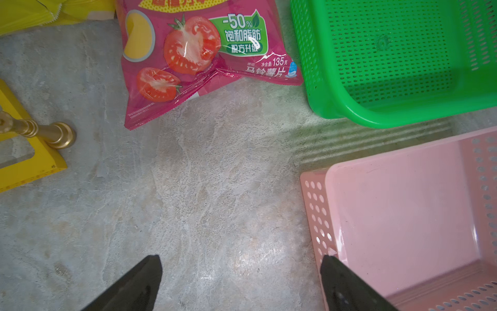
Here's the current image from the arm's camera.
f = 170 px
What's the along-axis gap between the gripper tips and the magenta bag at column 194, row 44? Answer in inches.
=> about 4.8 inches
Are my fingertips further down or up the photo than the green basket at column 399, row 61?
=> down
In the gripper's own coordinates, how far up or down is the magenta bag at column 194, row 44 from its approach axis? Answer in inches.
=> up 4.2 inches
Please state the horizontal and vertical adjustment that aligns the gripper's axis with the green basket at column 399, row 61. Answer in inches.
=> right 10.7 inches, up 3.9 inches
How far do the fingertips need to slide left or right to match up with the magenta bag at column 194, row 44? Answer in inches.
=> left 1.7 inches
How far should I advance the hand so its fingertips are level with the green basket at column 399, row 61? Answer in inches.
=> about 11.0 inches
